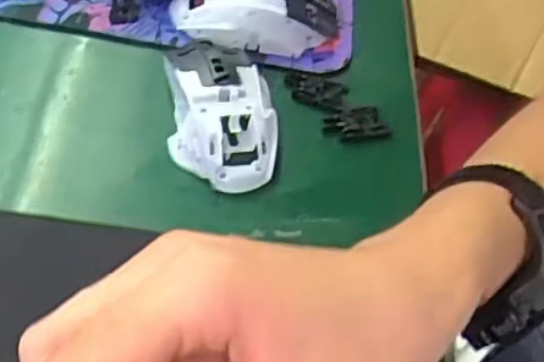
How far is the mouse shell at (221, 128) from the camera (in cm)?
45.5
